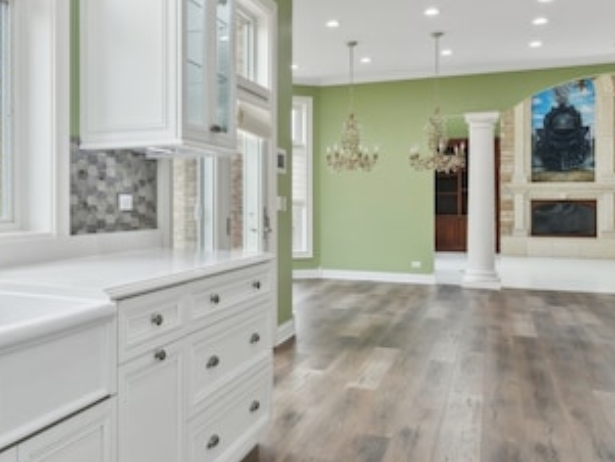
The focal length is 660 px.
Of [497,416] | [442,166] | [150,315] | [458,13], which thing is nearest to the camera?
[150,315]

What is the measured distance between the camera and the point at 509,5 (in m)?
6.48

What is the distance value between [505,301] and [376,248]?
2123mm

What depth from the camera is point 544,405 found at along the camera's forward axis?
416cm

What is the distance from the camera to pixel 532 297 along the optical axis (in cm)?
871

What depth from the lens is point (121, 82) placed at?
2.62 metres

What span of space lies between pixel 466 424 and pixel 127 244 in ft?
6.64

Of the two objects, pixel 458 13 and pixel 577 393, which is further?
pixel 458 13

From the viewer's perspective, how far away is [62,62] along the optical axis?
2.49 metres

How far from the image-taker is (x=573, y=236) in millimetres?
14514

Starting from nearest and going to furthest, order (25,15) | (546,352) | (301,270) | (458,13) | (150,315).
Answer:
(150,315)
(25,15)
(546,352)
(458,13)
(301,270)

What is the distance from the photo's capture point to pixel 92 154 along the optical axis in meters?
2.81

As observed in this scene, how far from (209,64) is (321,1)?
360cm

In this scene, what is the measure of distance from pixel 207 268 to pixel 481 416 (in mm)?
2172

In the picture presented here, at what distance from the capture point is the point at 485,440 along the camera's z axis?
3496 millimetres

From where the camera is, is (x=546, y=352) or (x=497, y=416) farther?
(x=546, y=352)

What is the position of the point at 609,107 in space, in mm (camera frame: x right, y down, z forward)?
(5696, -2434, 14127)

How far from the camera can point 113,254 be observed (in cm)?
281

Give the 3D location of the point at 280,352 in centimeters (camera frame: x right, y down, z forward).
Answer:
(-23, 93, 515)

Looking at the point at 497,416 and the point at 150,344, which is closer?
the point at 150,344

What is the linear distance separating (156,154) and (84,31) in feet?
2.43

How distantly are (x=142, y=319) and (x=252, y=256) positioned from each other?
0.93m

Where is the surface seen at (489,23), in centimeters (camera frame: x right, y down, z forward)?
(178, -212, 711)
